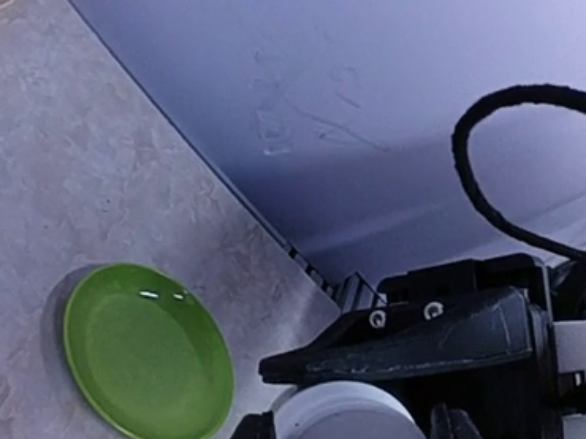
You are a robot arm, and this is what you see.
[INFO] the surface at column 273, row 255 camera distance (cm): 62.9
[INFO] the surface at column 65, row 168 distance to camera (cm): 46.2
[INFO] farther object (the surface at column 281, row 417 | the surface at column 469, row 78): surface at column 469, row 78
[INFO] more remote of the surface at column 125, row 37 and the surface at column 521, row 281: surface at column 125, row 37
[INFO] depth to the surface at column 434, row 15 (cm): 57.5
[INFO] distance the surface at column 281, row 417 to the surface at column 125, row 37 (cm): 68.4
